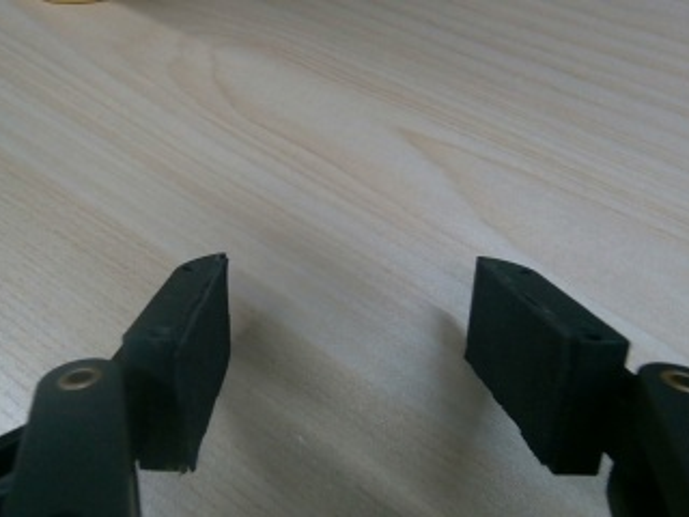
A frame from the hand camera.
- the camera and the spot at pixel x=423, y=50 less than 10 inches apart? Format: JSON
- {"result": true}
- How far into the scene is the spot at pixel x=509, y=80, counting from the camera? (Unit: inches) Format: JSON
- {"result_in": 6.1}
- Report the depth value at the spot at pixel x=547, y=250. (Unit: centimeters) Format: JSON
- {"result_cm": 12.5}
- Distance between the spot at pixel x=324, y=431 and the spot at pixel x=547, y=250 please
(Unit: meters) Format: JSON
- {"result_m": 0.073}
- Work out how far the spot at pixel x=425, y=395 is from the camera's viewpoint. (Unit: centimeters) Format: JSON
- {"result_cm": 10.5}
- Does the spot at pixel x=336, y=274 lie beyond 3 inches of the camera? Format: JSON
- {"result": true}
